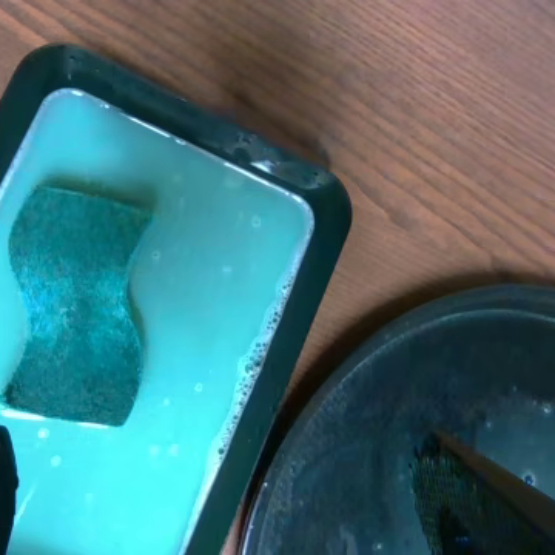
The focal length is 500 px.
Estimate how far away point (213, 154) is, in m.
0.290
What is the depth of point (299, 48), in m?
0.314
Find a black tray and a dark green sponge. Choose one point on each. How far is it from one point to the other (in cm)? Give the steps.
Black tray: at (59, 67), depth: about 26.2 cm
Dark green sponge: at (79, 230), depth: about 25.8 cm
Offset in the image plane: about 8.7 cm
Depth offset = 26.2 - 25.8 = 0.4 cm
Distance = sqrt(offset in the image plane^2 + depth offset^2) = sqrt(8.7^2 + 0.4^2) = 8.7 cm
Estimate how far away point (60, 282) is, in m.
0.256
